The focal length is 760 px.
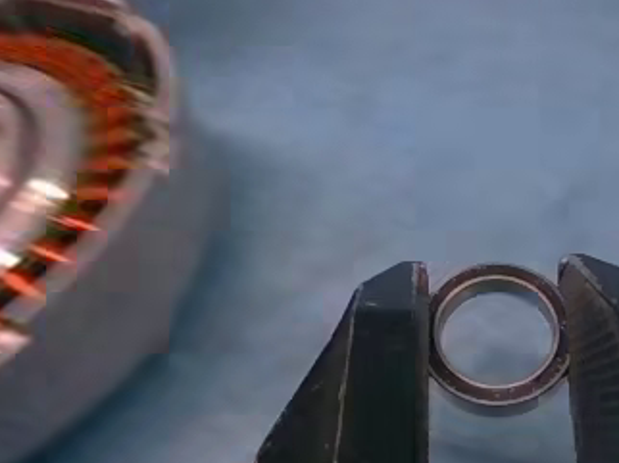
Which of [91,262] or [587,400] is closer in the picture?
[587,400]

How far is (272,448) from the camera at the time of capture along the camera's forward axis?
0.234 ft

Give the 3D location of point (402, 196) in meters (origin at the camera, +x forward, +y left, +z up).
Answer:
(0.143, -0.018, 0.006)

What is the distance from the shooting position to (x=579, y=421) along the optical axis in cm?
8.7

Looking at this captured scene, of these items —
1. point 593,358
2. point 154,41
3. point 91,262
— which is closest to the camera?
point 593,358

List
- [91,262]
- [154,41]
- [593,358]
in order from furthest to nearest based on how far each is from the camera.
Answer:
1. [154,41]
2. [91,262]
3. [593,358]

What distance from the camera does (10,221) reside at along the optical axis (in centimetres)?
12.1

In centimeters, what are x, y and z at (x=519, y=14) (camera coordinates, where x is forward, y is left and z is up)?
(17.1, -4.9, 5.0)

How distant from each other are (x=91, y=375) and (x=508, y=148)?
0.278ft

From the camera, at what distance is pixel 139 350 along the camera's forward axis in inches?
5.05

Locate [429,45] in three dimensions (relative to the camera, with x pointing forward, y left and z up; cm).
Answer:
(16.9, -2.7, 4.2)

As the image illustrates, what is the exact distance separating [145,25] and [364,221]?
54 mm

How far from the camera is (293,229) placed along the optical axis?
14.3 cm

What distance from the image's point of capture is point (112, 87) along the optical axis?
5.45 inches

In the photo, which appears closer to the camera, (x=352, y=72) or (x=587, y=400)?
(x=587, y=400)

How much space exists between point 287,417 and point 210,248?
73 millimetres

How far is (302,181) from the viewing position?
0.150m

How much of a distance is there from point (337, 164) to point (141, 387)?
56 millimetres

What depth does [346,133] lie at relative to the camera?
156 mm

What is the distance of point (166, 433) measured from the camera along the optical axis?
123 mm

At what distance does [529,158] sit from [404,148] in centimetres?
2.5

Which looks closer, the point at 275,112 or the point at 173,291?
the point at 173,291

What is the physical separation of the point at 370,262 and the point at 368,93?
0.147 feet
